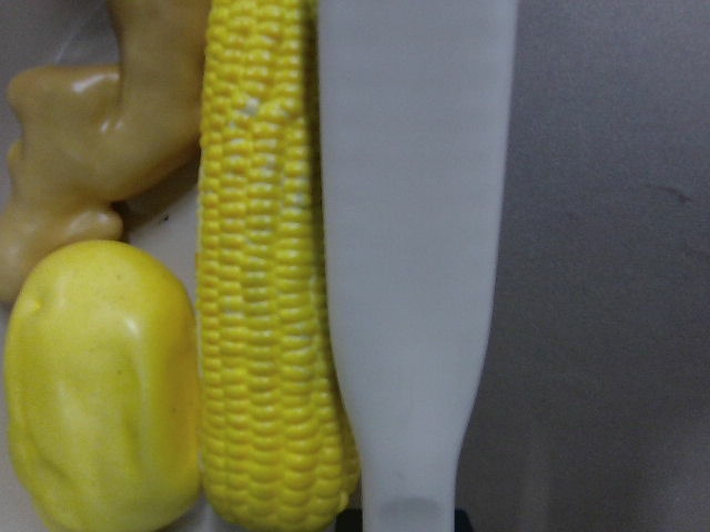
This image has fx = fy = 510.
Question: Is pixel <158, 400> in excess of 6.6 in from the lens?
A: Yes B: No
Answer: B

Question: Based on this photo, what's the distance between pixel <158, 400> and pixel <632, 285>?
A: 5.6 in B: 3.8 in
Answer: A

Question: Report the point-to-point distance between pixel <259, 457> and pixel <519, 493>.
A: 2.2 in B: 3.6 in
Answer: B

Question: Distance of pixel <83, 51> relative to pixel <448, 452>?
A: 1.4 in B: 3.1 in C: 6.7 in
Answer: C

Question: Depth to pixel <632, 285>, please.
A: 3.1 in B: 12.3 in C: 6.2 in D: 24.4 in
Answer: C

Question: How far does the camera sit from pixel <176, 196>?
A: 3.1 in B: 6.6 in
Answer: B

Question: Of the two, pixel <83, 51> and pixel <259, 457>, which one is farther back?
A: pixel <83, 51> B: pixel <259, 457>
Answer: A

